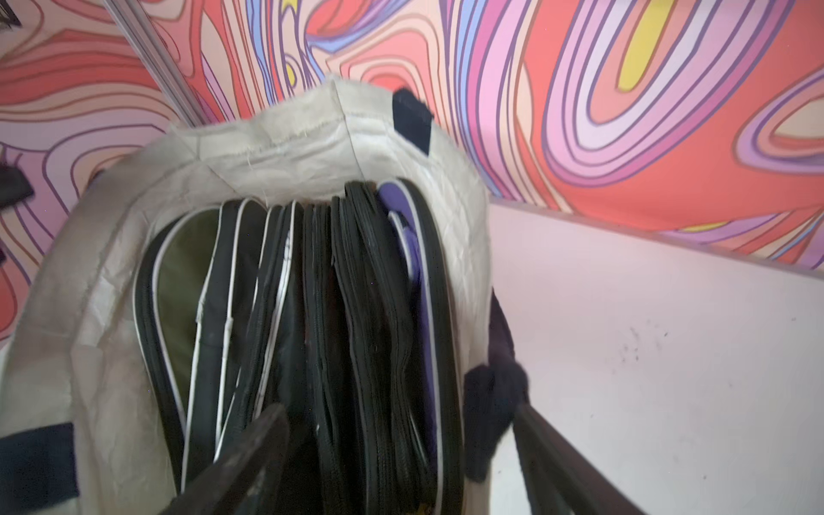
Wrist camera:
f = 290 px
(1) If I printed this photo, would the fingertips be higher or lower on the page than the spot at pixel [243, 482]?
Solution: In the photo, the fingertips appear higher than the spot at pixel [243, 482].
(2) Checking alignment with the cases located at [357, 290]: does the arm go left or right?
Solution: From what I can see, left.
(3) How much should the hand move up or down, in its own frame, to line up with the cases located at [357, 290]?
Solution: Go 3.9 cm down.
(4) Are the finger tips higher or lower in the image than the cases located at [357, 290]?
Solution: In the image, the finger tips appear lower than the cases located at [357, 290].
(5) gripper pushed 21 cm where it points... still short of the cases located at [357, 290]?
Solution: no
